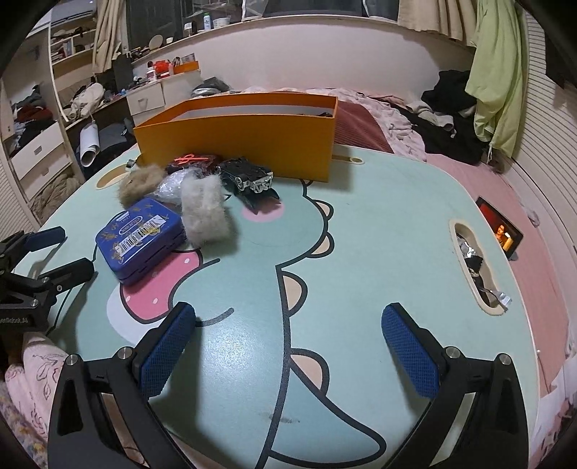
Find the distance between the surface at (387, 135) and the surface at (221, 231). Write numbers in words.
sixty-eight centimetres
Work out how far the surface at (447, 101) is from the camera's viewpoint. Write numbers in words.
seventy-four centimetres
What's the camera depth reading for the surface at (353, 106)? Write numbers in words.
thirty-one centimetres
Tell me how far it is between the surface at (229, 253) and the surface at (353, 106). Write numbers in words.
thirty-two centimetres
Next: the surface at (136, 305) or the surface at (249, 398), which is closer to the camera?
the surface at (249, 398)
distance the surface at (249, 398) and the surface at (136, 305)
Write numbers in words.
nine centimetres
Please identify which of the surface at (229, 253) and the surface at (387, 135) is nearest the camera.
the surface at (229, 253)
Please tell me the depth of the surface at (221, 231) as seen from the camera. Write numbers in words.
fourteen centimetres
